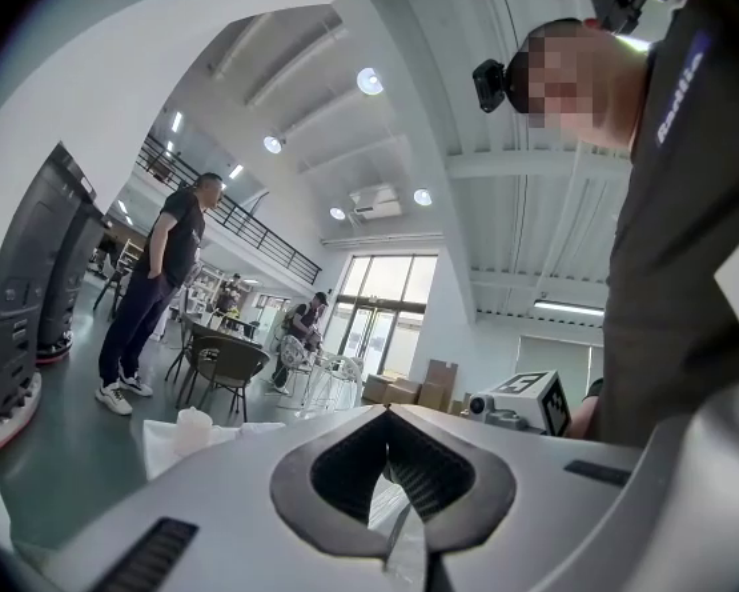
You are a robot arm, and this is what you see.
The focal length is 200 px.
**Question:** What is the distance between the camera and the surface at (285, 398) (m)?
**Answer:** 2.41 m

**Question:** What is the distance between the camera and the surface at (527, 191) (m)?
**Answer:** 1.41 m

**Question:** What is the distance between the camera and the surface at (421, 135) (m)?
**Answer:** 1.19 m

**Question:** What is the distance between the camera and the surface at (208, 375) (m)?
**Answer:** 1.09 m

**Question:** What is the distance between the camera and the surface at (332, 120) (m)?
**Answer:** 4.01 m

